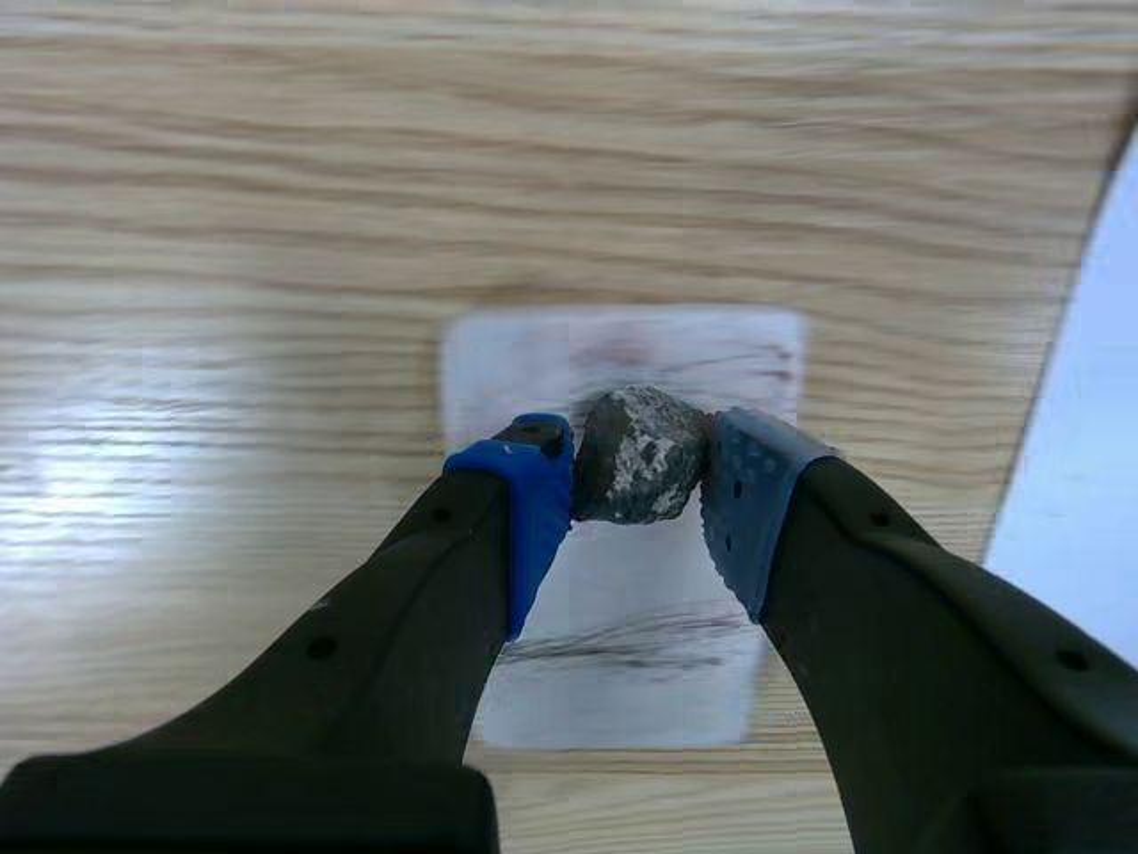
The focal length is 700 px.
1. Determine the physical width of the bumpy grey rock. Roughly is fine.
about 1 inch
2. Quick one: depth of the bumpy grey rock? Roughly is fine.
about 5 inches
